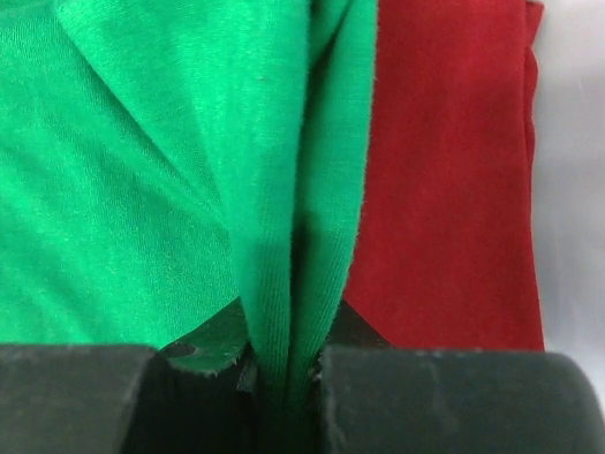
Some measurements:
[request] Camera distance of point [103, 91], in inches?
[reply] 6.2 in
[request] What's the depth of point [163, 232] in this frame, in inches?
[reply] 6.5 in
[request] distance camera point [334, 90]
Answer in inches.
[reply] 4.0 in
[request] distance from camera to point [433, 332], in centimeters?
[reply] 20.5 cm
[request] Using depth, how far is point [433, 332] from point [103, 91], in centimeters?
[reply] 16.7 cm
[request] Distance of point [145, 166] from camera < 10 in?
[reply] Yes
